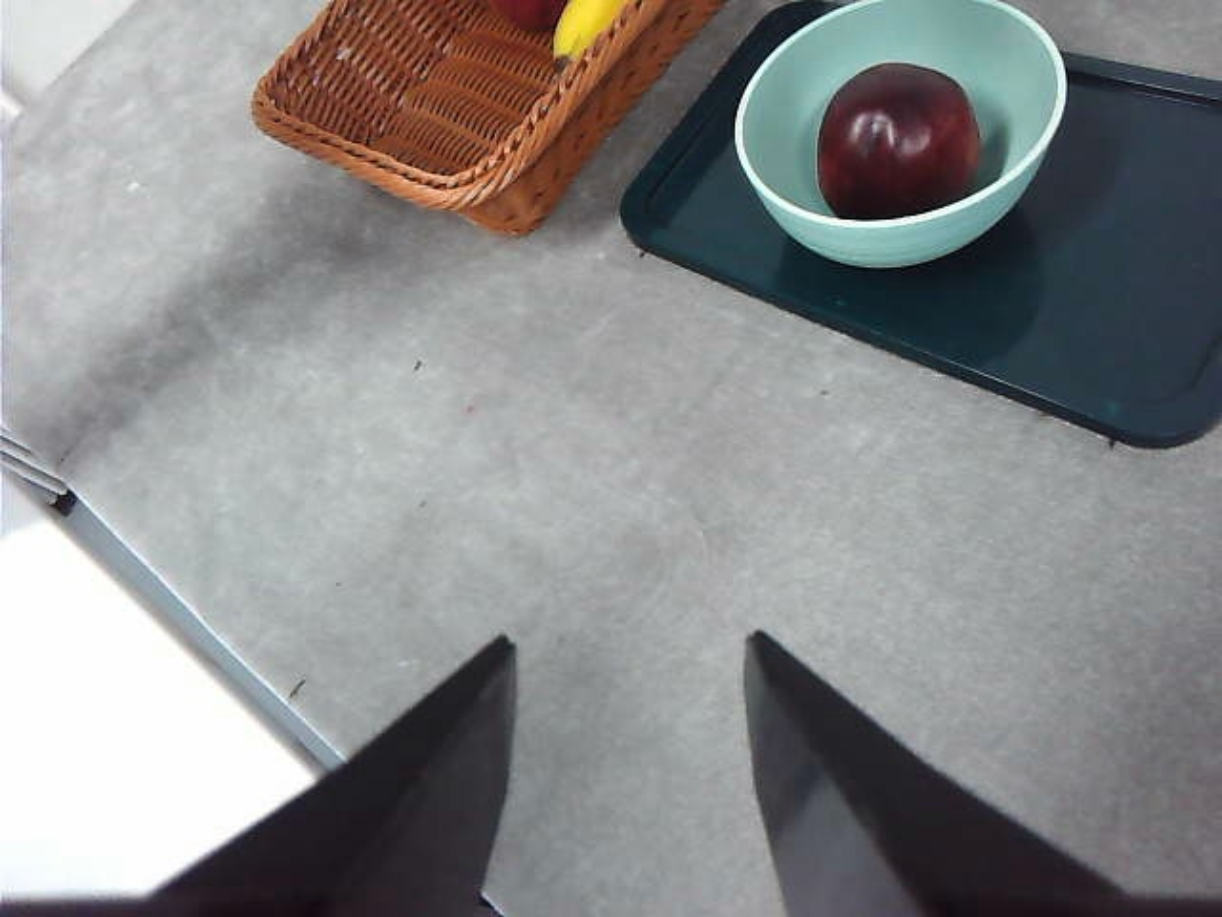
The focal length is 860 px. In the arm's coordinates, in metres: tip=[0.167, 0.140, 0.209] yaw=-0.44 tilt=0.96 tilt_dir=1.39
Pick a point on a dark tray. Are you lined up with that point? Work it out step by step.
Dark tray: at (1083, 306)
Where the gripper would land, going straight down: (826, 840)
Error right in the image: about 0.116 m
Error up in the image: about 0.181 m
Image right, in the arm's axes = (cos(yaw), sin(yaw)) = (cos(-0.44), sin(-0.44)) = (0.905, -0.426)
Image up, in the arm's axes = (-sin(yaw), cos(yaw)) = (0.426, 0.905)
Move = error right * image right + error up * image up = 0.116 * (0.905, -0.426) + 0.181 * (0.426, 0.905) = (0.182, 0.114) m
Goal = tip + move = (0.167, 0.140) + (0.182, 0.114) = (0.349, 0.254) m
Length of the move = sqrt(0.182^2 + 0.114^2) = 0.215 m
Lined up (within 0.02 m)? 0.215 >= 0.02, so no
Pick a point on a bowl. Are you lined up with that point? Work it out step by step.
Bowl: at (982, 42)
Where the gripper would land, going straight down: (826, 840)
Error right in the image: about 0.100 m
Error up in the image: about 0.279 m
Image right, in the arm's axes = (cos(yaw), sin(yaw)) = (cos(-0.44), sin(-0.44)) = (0.905, -0.426)
Image up, in the arm's axes = (-sin(yaw), cos(yaw)) = (0.426, 0.905)
Move = error right * image right + error up * image up = 0.100 * (0.905, -0.426) + 0.279 * (0.426, 0.905) = (0.209, 0.210) m
Goal = tip + move = (0.167, 0.140) + (0.209, 0.210) = (0.376, 0.350) m
Length of the move = sqrt(0.209^2 + 0.210^2) = 0.296 m
Lined up (within 0.02 m)? 0.296 >= 0.02, so no
